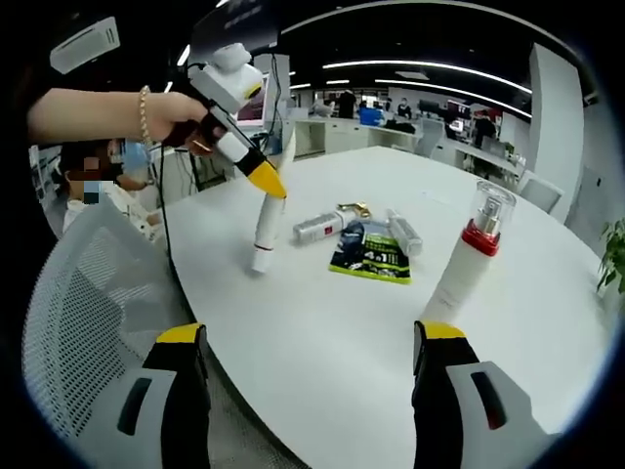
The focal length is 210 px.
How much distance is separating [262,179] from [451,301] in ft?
0.768

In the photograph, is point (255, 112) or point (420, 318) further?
point (255, 112)

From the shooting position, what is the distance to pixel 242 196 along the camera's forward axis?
51.0 cm

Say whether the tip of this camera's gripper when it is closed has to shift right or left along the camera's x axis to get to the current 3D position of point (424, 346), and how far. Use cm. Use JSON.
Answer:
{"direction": "right", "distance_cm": 4.6}

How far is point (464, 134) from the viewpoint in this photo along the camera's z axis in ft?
10.834

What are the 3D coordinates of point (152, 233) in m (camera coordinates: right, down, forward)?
(-0.556, -0.009, 0.585)

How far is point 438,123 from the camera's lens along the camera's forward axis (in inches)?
97.57

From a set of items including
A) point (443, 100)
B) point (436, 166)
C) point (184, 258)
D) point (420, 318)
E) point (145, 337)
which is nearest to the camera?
point (145, 337)

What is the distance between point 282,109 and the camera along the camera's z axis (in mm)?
3285

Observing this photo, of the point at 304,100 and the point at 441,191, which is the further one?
the point at 304,100

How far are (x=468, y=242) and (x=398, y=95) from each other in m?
6.391

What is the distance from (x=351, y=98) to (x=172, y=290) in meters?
5.073

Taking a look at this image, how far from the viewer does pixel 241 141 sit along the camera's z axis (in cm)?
19.5

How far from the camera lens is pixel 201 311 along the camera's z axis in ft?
0.741

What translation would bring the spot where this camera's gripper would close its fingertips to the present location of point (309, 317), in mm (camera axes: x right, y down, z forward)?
(-11, 38, 97)

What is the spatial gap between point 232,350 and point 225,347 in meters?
0.010

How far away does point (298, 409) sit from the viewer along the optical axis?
5.33 inches

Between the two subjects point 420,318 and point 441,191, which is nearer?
point 420,318

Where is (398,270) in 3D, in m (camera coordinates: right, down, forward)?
(0.129, 0.050, 0.276)

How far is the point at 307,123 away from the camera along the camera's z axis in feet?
11.159

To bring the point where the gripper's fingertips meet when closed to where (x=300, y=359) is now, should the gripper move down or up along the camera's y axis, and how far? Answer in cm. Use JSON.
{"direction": "down", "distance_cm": 6.8}

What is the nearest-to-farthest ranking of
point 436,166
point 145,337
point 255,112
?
point 145,337
point 255,112
point 436,166

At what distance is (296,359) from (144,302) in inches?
7.86

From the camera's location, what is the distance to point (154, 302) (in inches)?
8.17

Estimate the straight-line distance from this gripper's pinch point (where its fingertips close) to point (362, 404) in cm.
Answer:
10.4

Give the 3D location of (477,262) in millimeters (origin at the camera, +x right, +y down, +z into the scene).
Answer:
(138, 22, 128)

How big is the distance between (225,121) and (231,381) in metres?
0.265
